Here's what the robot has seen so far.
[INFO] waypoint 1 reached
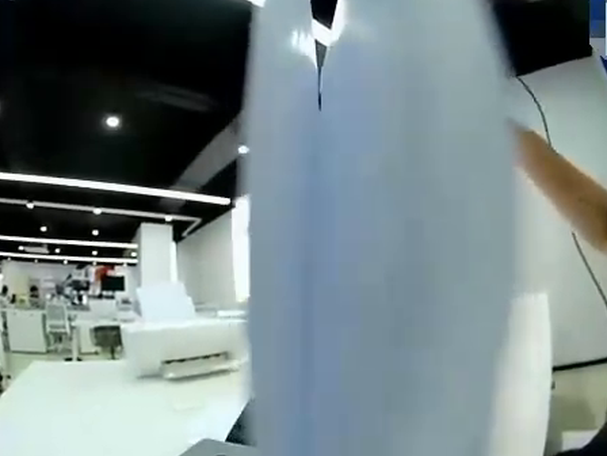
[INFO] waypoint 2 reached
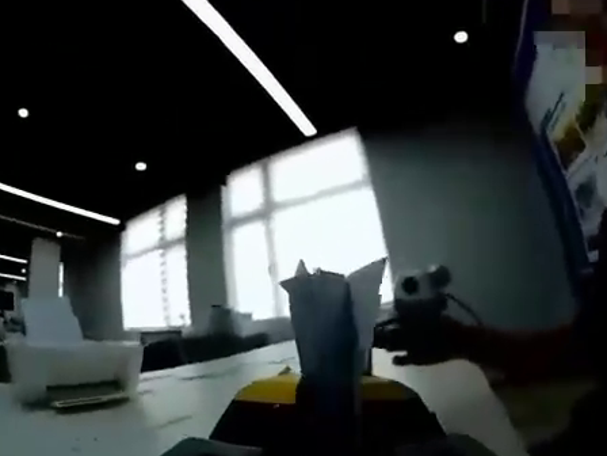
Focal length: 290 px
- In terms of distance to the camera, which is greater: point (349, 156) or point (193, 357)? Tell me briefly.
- Point (349, 156), by depth.
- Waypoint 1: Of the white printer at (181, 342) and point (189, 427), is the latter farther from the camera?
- No
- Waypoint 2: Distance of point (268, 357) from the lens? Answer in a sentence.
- I'd say 1.27 meters.
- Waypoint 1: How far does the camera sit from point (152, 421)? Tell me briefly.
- Looks like 0.38 meters.
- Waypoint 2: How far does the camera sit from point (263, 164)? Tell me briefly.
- 3.30 meters or so.
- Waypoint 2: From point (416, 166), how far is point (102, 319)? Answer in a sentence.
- It comes to 5.56 meters.
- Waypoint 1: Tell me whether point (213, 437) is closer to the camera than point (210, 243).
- Yes
